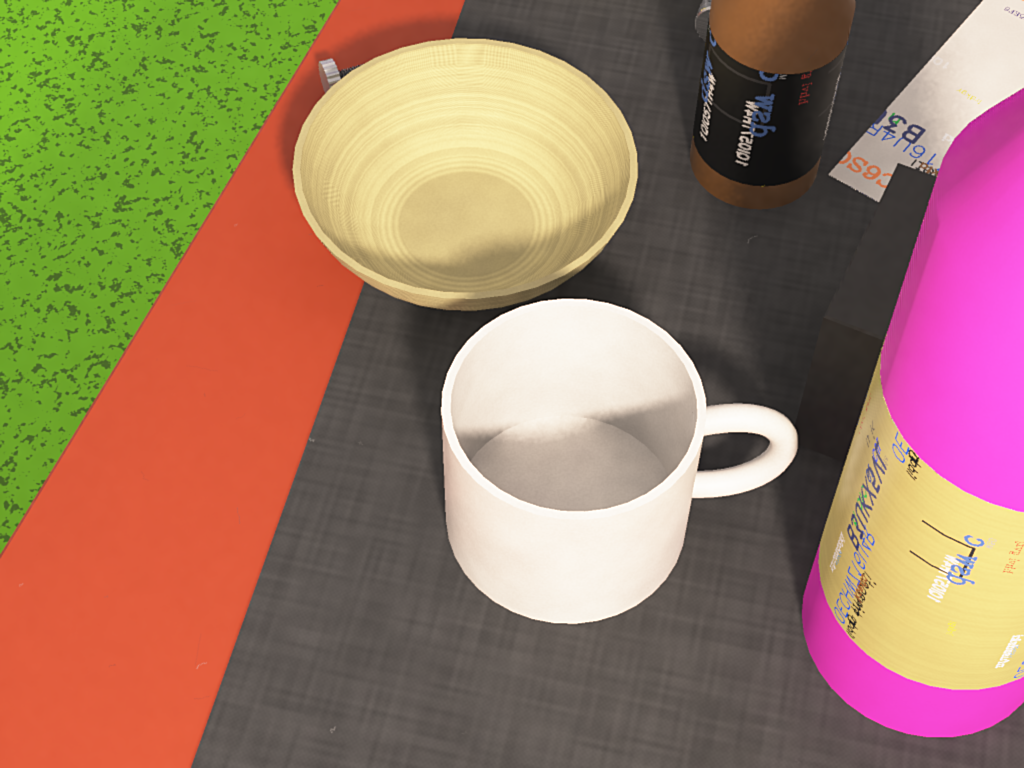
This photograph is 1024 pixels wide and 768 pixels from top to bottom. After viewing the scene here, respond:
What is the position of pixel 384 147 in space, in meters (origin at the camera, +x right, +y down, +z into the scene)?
(-0.054, -0.101, 0.747)

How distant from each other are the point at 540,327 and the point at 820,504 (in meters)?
0.131

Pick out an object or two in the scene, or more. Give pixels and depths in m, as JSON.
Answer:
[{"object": "mug", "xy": [583, 447], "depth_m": 0.674}]

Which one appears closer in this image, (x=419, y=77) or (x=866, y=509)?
(x=866, y=509)

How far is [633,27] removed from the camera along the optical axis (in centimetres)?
80.8

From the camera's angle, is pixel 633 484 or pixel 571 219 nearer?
pixel 633 484

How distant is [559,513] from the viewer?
575 millimetres

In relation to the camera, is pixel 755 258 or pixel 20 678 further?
pixel 755 258

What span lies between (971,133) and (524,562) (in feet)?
0.755

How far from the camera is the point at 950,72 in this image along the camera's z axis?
2.605ft

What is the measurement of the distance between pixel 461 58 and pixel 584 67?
7.3cm

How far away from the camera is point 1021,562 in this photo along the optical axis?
0.507 meters

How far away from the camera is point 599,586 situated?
2.016 feet

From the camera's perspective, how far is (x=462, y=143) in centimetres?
75.6

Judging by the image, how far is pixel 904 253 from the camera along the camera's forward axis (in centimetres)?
62.9

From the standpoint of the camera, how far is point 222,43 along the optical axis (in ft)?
6.942

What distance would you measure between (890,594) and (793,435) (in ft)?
0.281

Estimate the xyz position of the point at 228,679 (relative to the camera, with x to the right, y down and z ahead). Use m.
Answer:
(-0.101, 0.105, 0.622)
